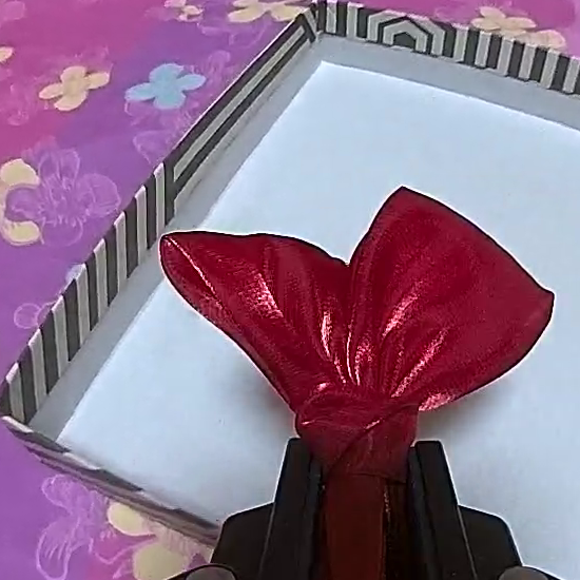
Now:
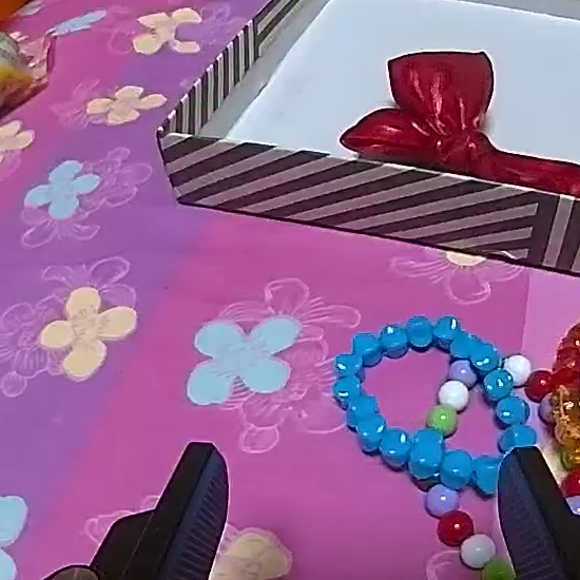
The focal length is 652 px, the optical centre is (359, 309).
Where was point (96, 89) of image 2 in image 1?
out of view
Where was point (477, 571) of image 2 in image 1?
out of view
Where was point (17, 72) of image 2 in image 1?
out of view
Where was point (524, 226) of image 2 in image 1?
out of view
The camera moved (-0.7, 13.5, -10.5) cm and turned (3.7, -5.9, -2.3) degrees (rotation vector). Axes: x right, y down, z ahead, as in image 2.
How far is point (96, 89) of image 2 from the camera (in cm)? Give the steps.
In image 1: out of view, so can't triangulate
Depth by eye ≈ 33.5 cm
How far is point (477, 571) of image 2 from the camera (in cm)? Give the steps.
In image 1: out of view, so can't triangulate
Depth by eye ≈ 16.6 cm
